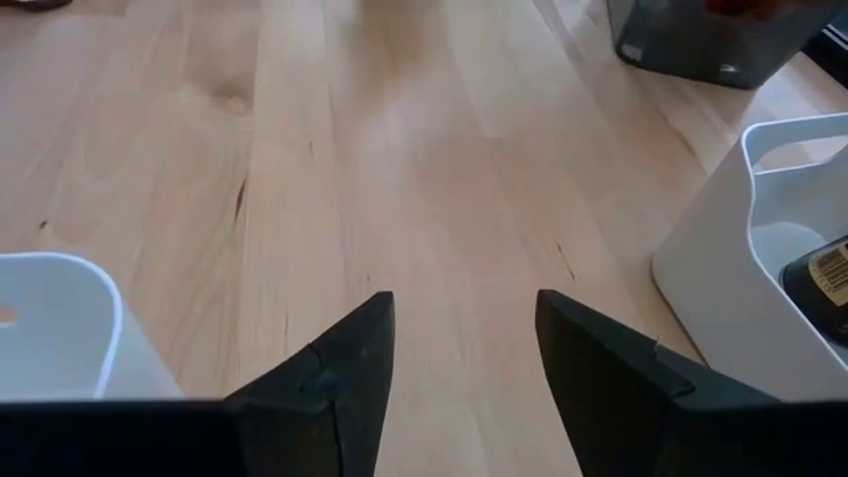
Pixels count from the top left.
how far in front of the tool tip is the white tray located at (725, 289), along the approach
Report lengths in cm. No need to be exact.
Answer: ~6 cm
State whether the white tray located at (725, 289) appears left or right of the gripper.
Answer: right
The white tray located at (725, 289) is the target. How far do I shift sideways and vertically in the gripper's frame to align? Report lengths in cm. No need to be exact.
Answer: 12 cm right and 3 cm down
